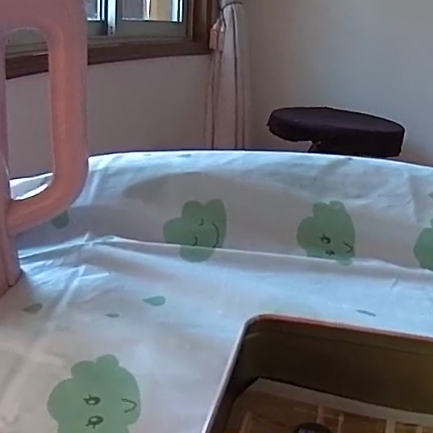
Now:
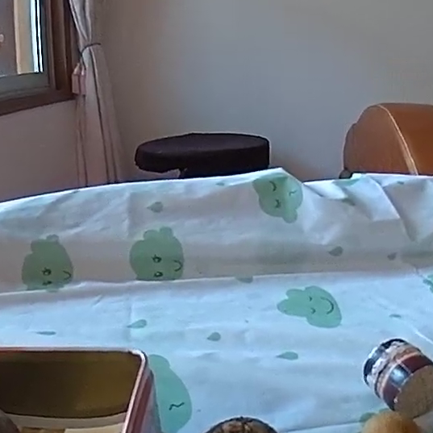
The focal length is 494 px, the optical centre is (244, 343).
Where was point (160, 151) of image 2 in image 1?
[297, 120]
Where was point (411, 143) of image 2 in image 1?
out of view
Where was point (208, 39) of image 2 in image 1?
[350, 17]
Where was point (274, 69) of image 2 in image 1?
[413, 58]
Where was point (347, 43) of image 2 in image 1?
out of view
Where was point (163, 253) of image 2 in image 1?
out of view
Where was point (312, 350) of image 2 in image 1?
out of view
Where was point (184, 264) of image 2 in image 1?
out of view
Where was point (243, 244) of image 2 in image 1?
out of view
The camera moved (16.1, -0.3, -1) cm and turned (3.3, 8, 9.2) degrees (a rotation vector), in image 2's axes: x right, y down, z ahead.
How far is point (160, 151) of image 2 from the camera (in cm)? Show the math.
Match in image 1: (297, 120)
Lens distortion: too large to triangulate
Depth by eye ≈ 195.6 cm
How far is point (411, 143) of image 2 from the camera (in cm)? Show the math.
Match in image 1: out of view, so can't triangulate
Depth by eye ≈ 126.2 cm
